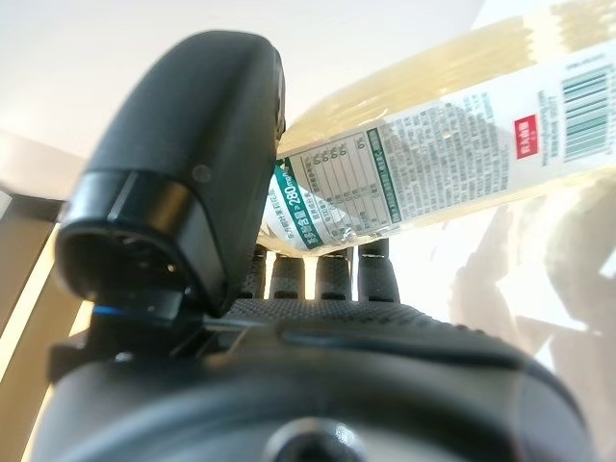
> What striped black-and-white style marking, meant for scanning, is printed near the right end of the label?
A barcode is printed there.
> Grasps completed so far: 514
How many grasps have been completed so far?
514 grasps have been completed so far.
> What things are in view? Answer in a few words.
A black robotic hand and a labelled plastic bottle
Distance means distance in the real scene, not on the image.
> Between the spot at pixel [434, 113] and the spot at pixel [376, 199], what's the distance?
The direct distance between the spot at pixel [434, 113] and the spot at pixel [376, 199] works out to 29 millimetres.
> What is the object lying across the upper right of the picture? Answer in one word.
Bottle
